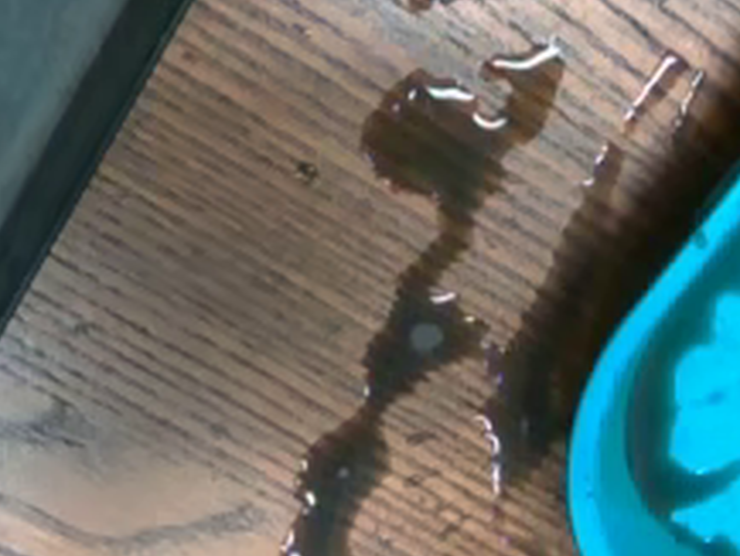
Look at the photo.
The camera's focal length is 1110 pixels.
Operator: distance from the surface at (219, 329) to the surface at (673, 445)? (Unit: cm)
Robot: roughly 8.3 cm
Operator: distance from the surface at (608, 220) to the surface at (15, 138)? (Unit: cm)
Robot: roughly 9.8 cm
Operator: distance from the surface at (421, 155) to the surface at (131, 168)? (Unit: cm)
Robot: roughly 4.7 cm
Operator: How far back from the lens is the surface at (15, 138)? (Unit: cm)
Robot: roughly 16.7 cm
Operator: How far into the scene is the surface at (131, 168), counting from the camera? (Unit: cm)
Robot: roughly 17.7 cm
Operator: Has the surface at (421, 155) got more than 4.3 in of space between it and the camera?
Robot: yes
